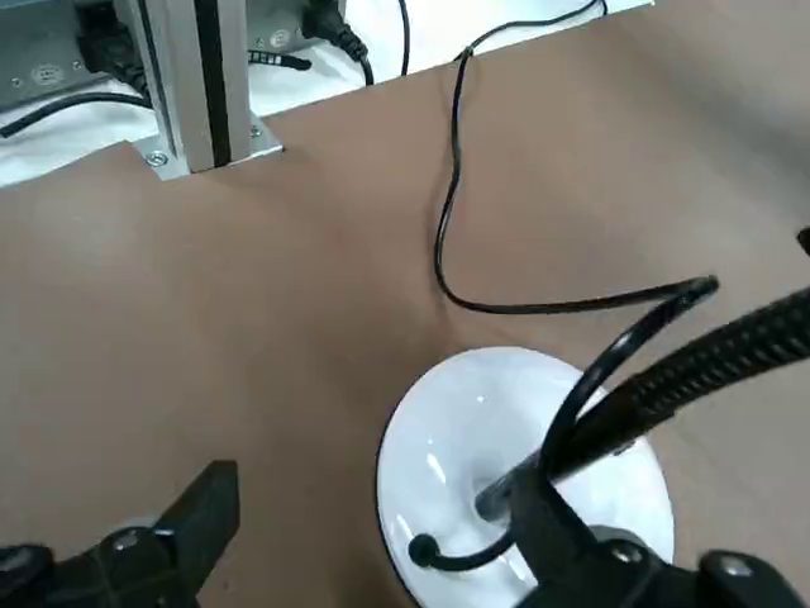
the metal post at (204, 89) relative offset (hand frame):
Left by 4 in / up by 6 in / forward by 4 in.
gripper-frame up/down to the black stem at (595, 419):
Up by 1 in.
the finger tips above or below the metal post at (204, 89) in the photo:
Below.
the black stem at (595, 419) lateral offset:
Right by 2 in.
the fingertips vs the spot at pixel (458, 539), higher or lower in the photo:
Higher.
